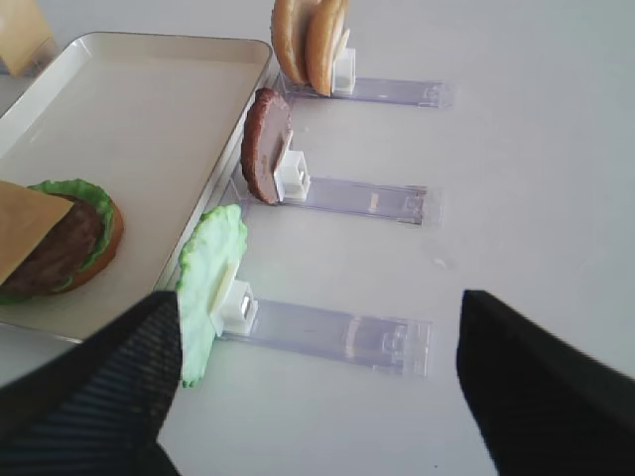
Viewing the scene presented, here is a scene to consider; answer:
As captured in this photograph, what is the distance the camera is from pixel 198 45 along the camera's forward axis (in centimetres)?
55.9

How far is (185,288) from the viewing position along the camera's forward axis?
267 millimetres

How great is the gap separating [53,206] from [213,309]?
16.9cm

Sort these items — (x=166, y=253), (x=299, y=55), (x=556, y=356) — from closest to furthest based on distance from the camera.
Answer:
(x=556, y=356)
(x=166, y=253)
(x=299, y=55)

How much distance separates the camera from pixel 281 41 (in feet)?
1.440

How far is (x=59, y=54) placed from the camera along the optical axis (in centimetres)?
55.3

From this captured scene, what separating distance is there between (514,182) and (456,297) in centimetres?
12.6

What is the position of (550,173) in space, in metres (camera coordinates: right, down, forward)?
(0.196, -0.042, 0.417)

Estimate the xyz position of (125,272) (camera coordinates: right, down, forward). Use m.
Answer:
(-0.158, 0.040, 0.395)

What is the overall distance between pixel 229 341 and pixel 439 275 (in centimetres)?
16.3

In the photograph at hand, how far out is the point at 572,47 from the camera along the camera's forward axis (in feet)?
1.708

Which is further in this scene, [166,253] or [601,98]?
[601,98]

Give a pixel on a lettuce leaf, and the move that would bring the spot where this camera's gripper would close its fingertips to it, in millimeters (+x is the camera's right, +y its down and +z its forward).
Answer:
(213, 273), offset (-67, 7, 182)

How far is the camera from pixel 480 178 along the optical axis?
16.55 inches

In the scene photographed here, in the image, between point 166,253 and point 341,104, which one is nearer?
point 166,253

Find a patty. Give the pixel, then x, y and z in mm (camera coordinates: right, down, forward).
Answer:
(266, 144), at (-41, -59, 368)

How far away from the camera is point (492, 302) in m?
0.111

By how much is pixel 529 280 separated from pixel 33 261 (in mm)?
361

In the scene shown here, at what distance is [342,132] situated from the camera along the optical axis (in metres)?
0.472
